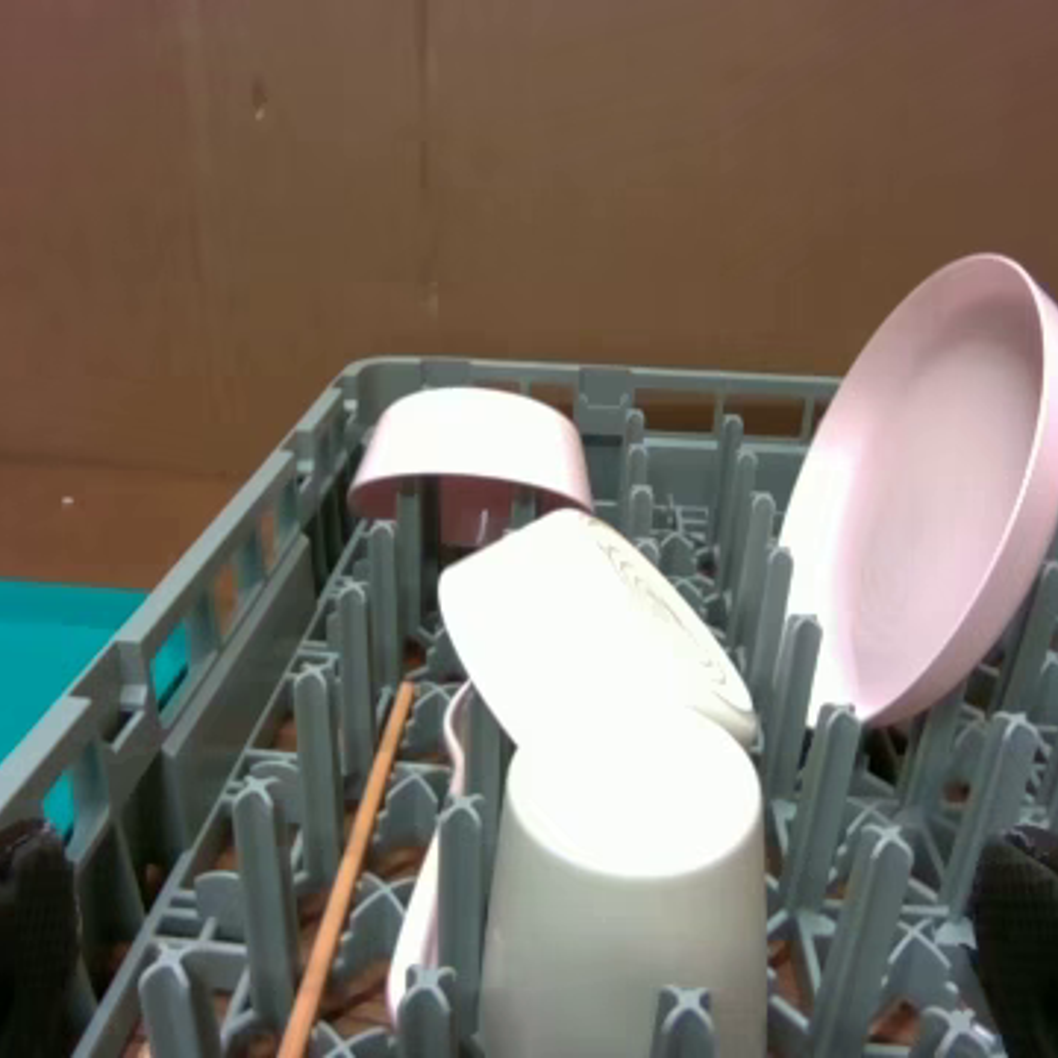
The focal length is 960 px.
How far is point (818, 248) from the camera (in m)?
0.552
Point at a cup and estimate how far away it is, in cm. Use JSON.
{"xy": [627, 909], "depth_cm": 19.4}
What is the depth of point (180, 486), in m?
0.651
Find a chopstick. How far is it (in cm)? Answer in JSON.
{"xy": [307, 1009], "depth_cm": 25.8}
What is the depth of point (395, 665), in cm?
41.2
